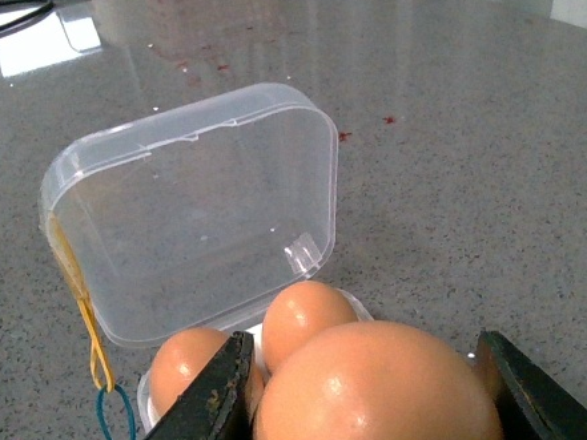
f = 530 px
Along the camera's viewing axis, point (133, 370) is 26.7 centimeters out.
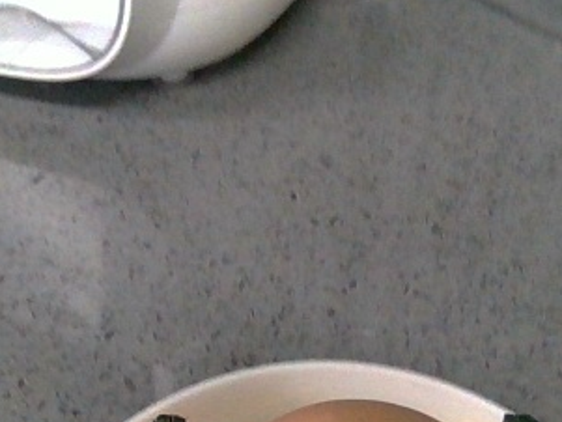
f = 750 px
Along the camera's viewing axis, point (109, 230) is 25.6 centimeters out.
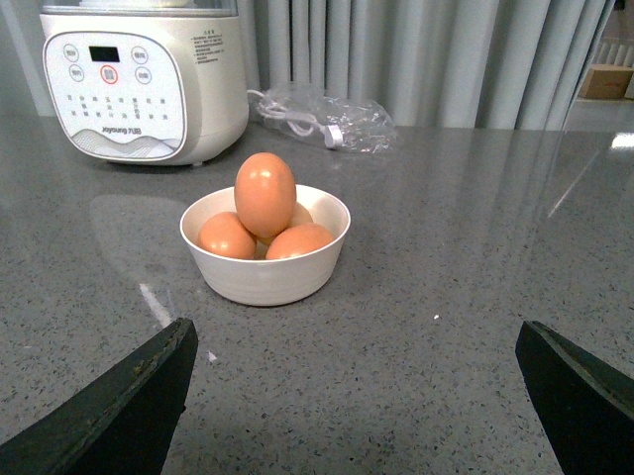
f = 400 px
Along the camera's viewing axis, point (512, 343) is 24.2 centimeters out.
